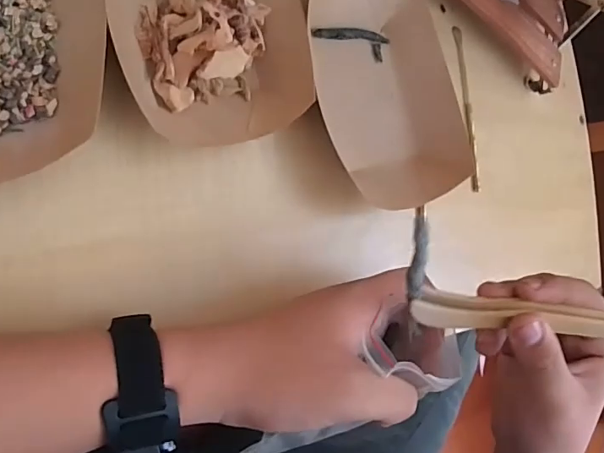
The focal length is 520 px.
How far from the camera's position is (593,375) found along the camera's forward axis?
260 mm

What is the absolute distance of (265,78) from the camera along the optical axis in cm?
31.6

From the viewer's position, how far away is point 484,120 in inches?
17.03

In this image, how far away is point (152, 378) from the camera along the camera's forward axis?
0.216 meters

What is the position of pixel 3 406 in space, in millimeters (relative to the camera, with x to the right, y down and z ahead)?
(-138, 76, 197)

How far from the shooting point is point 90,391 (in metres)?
0.203

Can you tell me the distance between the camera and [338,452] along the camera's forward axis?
1.569 ft

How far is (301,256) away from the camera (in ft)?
1.092

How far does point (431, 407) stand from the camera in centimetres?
50.9

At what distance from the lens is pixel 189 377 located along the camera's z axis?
23.0 cm
